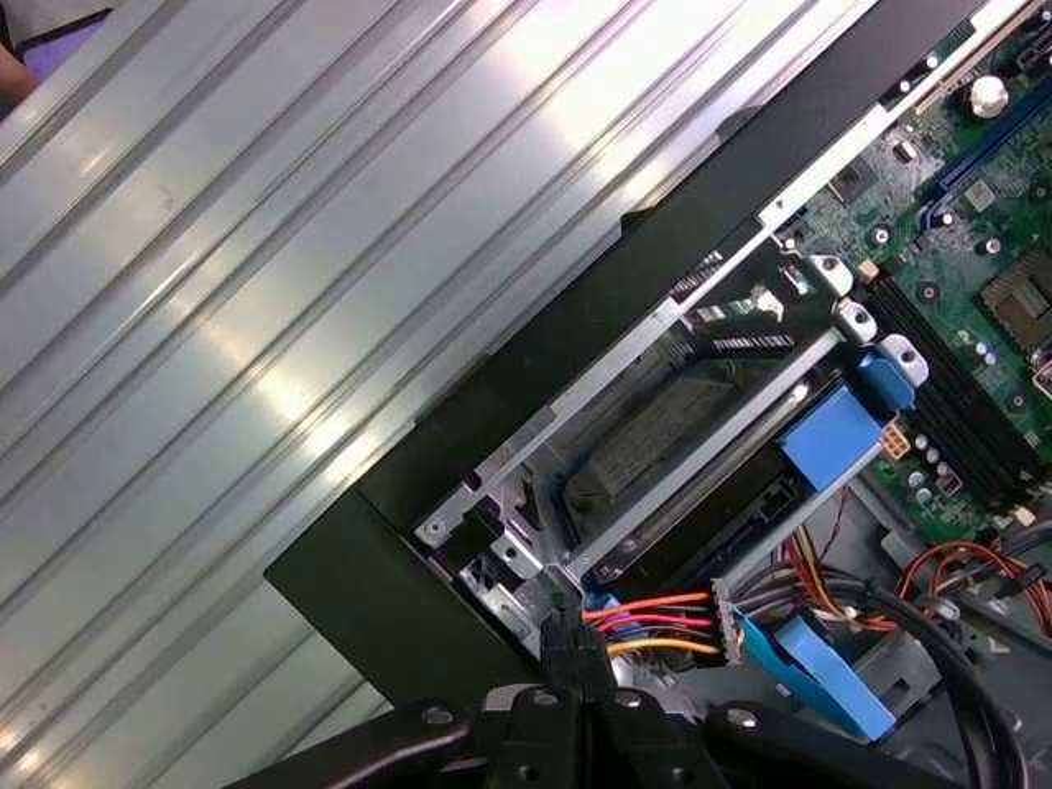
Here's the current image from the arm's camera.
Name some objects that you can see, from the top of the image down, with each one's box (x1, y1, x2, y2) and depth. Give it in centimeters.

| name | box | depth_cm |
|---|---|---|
| green motherboard | [784, 39, 1052, 541] | 34.1 |
| black memory slot | [868, 278, 1040, 506] | 34.3 |
| blue plastic drive latch | [858, 352, 916, 413] | 19.0 |
| blue plastic drive latch | [779, 385, 883, 490] | 19.6 |
| black cable bundle | [827, 577, 1029, 789] | 24.9 |
| blue plastic drive latch | [585, 593, 646, 638] | 20.1 |
| blue plastic drive latch | [740, 616, 896, 741] | 16.2 |

